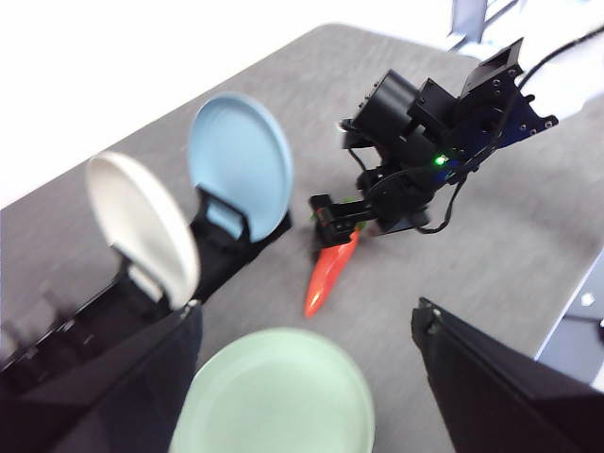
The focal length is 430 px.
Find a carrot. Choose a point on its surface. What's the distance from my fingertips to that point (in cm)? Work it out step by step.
Where the fingertips would meet: pixel (308, 313), depth ~ 13.3 cm
Carrot: pixel (334, 257), depth ~ 56.2 cm
Ahead = object depth - fingertip depth = 56.2 - 13.3 = 42.9 cm
Right of the fingertips ~ 3.4 cm
Down from the fingertips ~ 1.3 cm
Distance = sqrt(ahead**2 + right**2 + down**2) = sqrt(42.9**2 + 3.4**2 + 1.3**2) = 43.1 cm
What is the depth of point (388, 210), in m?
0.47
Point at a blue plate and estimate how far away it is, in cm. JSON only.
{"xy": [240, 156], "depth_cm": 60.1}
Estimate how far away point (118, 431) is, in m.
0.09
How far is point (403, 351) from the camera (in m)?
0.49
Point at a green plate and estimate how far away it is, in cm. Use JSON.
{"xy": [281, 391], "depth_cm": 47.3}
